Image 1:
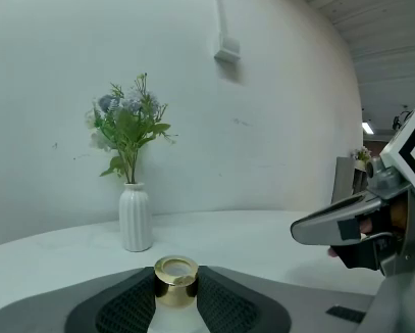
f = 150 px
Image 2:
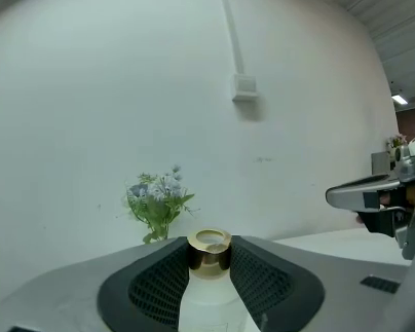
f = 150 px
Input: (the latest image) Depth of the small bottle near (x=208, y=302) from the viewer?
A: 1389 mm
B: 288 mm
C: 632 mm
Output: B
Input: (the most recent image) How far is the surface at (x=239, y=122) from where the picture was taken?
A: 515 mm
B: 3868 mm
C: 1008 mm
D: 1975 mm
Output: A
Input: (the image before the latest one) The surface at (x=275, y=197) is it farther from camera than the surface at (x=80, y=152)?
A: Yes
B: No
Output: A
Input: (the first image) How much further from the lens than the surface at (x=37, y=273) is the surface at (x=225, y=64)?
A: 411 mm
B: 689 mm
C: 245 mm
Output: A
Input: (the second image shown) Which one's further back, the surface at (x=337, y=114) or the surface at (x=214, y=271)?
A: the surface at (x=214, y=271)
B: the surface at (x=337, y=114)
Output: B
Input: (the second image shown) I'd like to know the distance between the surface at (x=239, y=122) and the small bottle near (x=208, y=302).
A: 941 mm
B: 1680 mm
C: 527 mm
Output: C
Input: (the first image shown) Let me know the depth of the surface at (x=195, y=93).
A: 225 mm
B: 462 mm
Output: B
